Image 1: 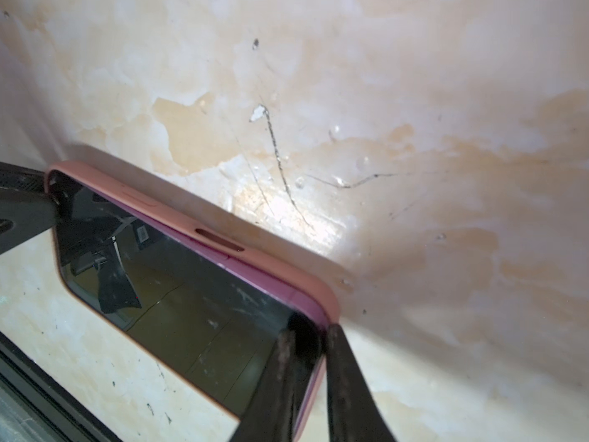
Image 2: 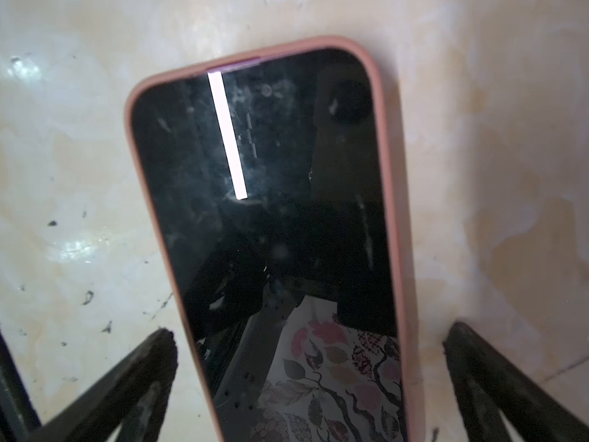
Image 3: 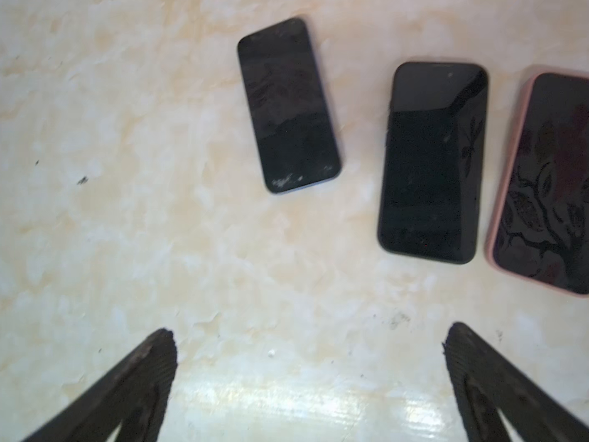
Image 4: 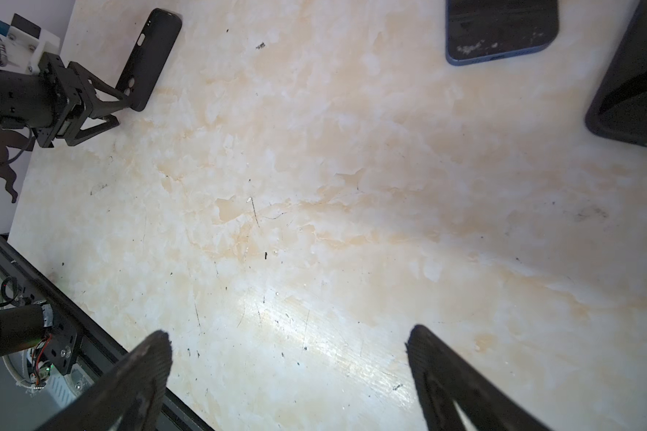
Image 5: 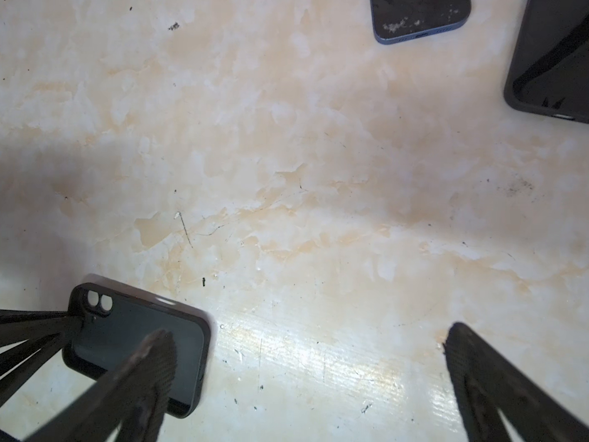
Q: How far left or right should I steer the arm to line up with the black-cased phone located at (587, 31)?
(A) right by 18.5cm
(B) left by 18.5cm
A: A
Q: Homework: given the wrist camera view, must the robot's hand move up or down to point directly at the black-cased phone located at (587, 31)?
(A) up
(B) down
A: A
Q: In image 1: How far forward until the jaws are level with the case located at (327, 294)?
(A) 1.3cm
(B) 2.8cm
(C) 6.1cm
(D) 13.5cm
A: A
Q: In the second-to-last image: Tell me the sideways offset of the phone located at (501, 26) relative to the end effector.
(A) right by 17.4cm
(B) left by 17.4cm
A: A
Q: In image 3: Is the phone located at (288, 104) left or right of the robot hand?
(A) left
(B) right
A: A
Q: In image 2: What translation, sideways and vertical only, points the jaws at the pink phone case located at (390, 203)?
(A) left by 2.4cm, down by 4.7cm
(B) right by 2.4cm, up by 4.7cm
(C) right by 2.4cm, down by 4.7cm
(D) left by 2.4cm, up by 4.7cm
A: B
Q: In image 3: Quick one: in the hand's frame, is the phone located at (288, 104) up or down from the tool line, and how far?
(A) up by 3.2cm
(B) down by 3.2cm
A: A
